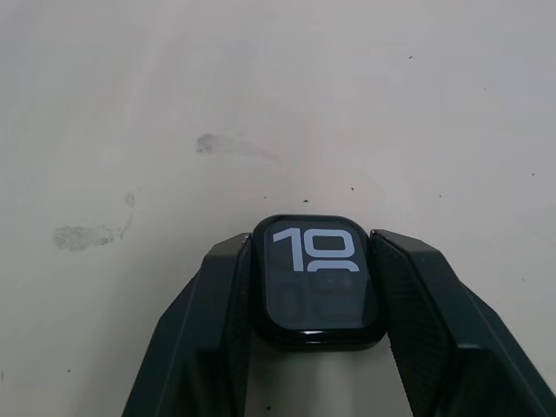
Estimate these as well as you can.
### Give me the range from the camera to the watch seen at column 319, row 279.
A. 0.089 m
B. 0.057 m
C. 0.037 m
A.

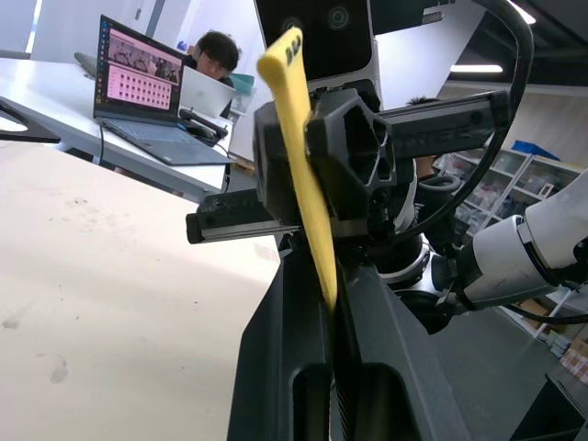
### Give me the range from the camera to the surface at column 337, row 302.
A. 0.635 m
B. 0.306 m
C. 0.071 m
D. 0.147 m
C.

